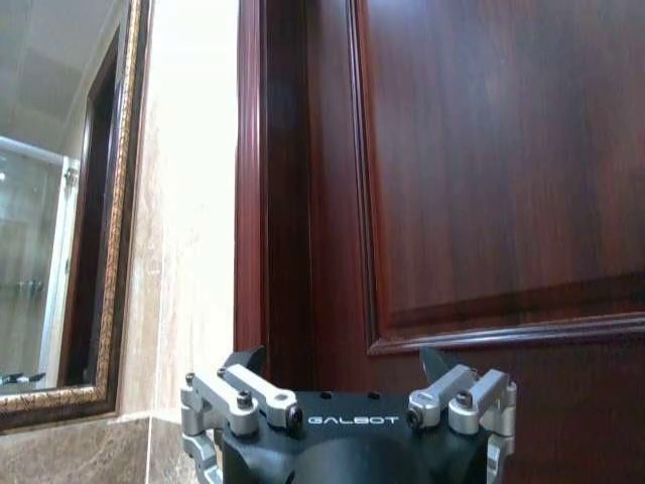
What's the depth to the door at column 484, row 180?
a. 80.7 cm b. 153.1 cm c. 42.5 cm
c
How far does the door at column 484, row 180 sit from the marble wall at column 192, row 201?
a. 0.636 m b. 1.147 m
a
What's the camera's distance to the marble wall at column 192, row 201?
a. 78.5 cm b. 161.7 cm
a
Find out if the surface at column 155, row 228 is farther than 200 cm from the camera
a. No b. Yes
a
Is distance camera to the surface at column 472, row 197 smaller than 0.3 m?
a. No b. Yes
a
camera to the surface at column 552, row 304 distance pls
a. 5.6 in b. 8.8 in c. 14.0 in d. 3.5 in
c
